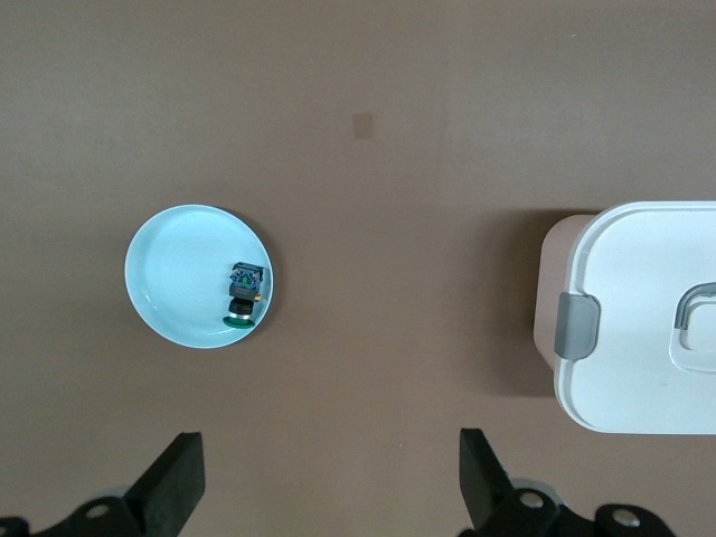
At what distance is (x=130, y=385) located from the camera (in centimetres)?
59.2

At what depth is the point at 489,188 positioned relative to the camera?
0.535 metres

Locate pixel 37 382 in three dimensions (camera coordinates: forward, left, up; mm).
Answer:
(591, 446, -149)

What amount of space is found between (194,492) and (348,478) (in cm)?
53.2

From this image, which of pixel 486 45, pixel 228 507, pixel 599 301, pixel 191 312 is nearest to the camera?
pixel 599 301

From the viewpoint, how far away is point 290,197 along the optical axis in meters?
0.537

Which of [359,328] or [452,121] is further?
[359,328]

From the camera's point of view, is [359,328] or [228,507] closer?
[359,328]

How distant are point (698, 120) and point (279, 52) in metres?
0.507

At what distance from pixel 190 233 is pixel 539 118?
451 mm

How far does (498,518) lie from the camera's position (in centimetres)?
9.7

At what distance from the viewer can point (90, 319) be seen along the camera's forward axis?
57.2 centimetres

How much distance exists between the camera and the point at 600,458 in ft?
2.023

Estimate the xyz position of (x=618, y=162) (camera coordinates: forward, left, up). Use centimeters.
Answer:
(52.8, -31.5, 13.6)

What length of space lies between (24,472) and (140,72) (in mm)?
582

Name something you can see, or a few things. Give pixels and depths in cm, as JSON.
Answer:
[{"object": "grey clip", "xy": [576, 324], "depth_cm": 41.3}]

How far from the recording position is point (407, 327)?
0.574 meters

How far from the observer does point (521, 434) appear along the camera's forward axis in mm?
608
